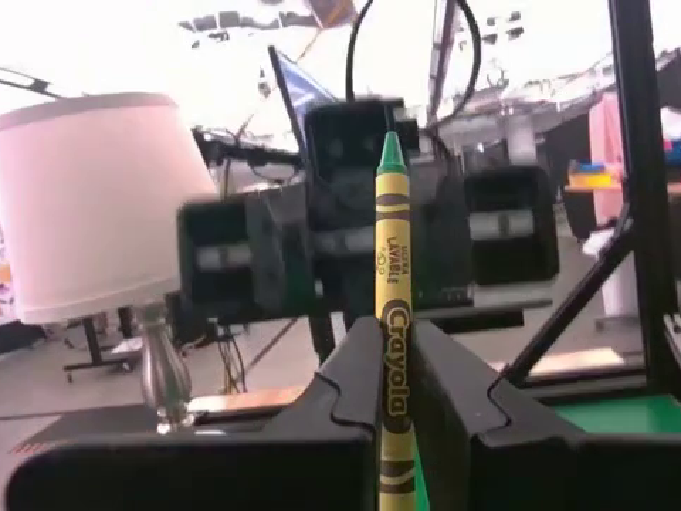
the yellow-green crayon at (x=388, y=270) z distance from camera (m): 0.1
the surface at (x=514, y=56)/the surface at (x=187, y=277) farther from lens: surface at (x=514, y=56)
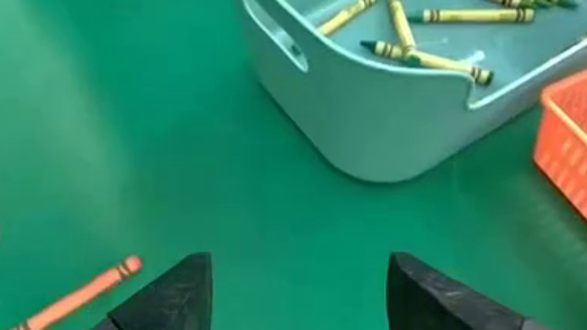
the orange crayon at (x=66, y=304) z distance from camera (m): 0.3
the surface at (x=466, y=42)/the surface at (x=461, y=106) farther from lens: surface at (x=466, y=42)
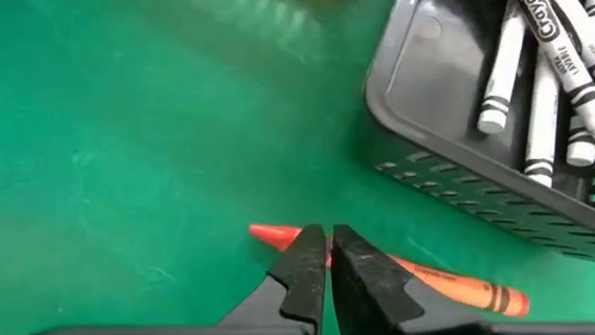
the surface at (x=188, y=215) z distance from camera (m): 0.1
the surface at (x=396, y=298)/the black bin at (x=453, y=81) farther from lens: black bin at (x=453, y=81)
